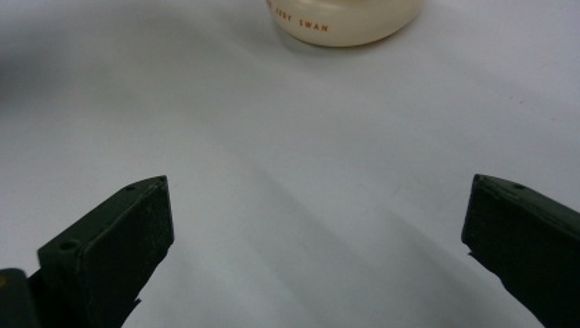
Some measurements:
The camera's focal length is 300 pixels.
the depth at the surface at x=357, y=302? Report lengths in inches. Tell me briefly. Along the camera's viewing axis, the surface at x=357, y=302 is 4.4 inches out.
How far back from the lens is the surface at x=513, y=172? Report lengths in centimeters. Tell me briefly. The depth of the surface at x=513, y=172 is 13.0 centimeters.
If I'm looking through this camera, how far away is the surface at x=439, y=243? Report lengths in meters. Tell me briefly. Relative to the camera, the surface at x=439, y=243 sits at a depth of 0.119 meters.
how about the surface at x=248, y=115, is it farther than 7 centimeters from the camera yes
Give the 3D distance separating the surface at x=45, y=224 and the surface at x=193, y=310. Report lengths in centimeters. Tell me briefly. Measured in 3D, the distance from the surface at x=45, y=224 to the surface at x=193, y=310 is 9.3 centimeters.
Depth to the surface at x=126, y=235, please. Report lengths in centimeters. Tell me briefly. Measured from the camera, the surface at x=126, y=235 is 6.7 centimeters away.
